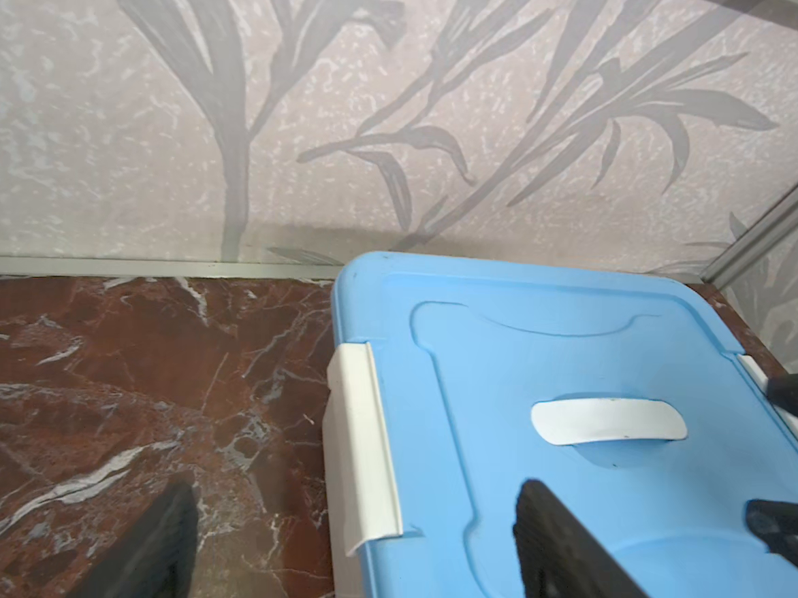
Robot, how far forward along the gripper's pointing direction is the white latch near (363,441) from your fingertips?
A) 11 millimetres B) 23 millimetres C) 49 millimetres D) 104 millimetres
D)
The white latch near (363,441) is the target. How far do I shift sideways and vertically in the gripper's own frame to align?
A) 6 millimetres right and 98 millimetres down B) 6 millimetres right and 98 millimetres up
A)
